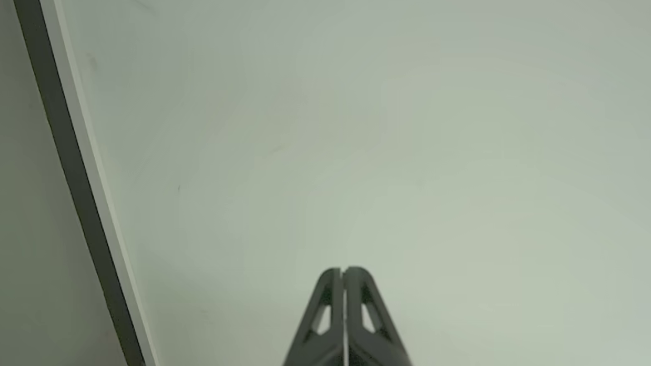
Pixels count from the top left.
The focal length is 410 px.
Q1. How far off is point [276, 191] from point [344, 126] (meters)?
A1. 0.162 m

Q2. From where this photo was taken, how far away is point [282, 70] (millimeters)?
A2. 640 mm

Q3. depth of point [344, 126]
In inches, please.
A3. 26.1 in

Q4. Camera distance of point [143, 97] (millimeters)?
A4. 667 mm

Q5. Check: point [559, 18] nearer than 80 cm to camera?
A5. yes

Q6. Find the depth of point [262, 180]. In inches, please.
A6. 27.7 in

